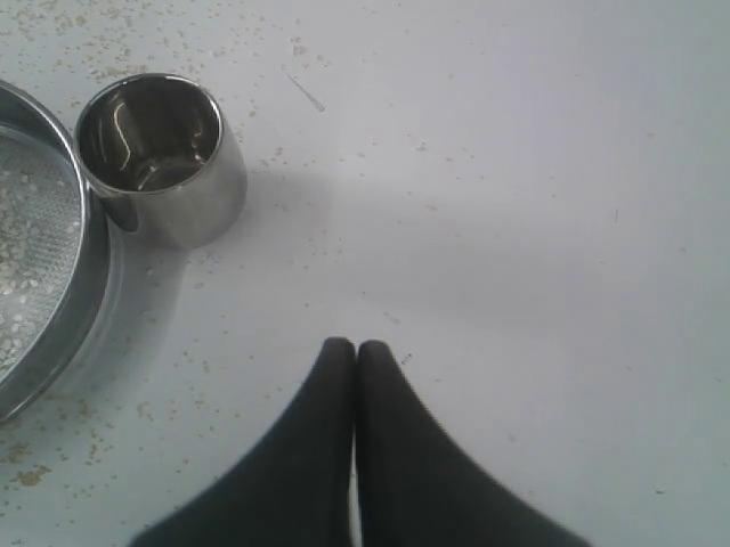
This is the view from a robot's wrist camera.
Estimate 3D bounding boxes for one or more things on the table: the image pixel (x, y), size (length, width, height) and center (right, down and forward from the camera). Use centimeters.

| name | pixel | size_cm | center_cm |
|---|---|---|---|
| stainless steel cup | [163, 160] | [7.3, 7.0, 8.0] | [-10.5, -5.4, 30.8] |

